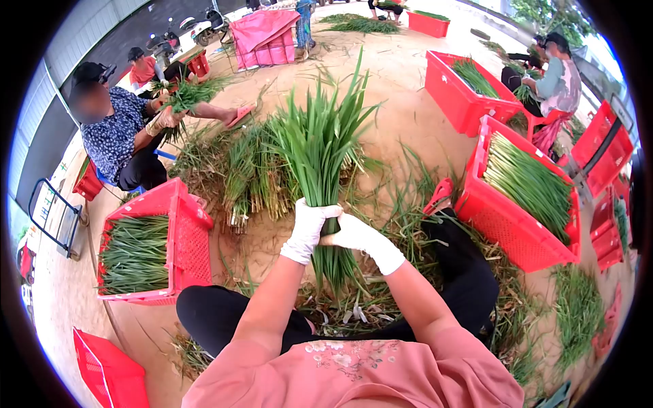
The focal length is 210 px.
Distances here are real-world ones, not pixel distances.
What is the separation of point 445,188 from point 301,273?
2.204ft

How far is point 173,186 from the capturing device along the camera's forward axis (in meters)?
0.617

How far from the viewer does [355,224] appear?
1.376ft

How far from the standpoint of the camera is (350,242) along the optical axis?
39.9 centimetres

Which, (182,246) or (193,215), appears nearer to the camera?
(182,246)

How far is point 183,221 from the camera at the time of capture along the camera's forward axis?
0.656 metres

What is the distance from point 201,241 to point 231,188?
10.42 inches

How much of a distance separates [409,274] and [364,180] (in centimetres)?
59.0

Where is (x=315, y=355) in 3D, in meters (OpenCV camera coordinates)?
(-0.018, 0.223, 0.245)

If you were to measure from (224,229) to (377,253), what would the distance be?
2.355ft

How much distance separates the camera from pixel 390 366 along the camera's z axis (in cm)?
20.9

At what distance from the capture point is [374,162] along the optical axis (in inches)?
36.71

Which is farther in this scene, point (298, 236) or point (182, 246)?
point (182, 246)

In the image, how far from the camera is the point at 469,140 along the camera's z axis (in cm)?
96.5

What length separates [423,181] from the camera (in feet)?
2.844

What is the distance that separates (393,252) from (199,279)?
2.253 feet

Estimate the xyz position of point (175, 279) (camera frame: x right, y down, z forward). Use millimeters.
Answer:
(-435, 219, 451)

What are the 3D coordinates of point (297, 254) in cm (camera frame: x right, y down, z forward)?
(-5.5, 9.4, 37.2)

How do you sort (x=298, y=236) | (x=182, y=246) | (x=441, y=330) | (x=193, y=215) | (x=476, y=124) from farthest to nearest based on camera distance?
(x=476, y=124) > (x=193, y=215) > (x=182, y=246) > (x=298, y=236) > (x=441, y=330)

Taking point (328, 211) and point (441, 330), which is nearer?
point (441, 330)

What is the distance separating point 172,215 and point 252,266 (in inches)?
14.29

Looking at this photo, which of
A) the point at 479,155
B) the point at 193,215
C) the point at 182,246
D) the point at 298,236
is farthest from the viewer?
the point at 193,215

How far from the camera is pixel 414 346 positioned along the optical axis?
23.3 cm
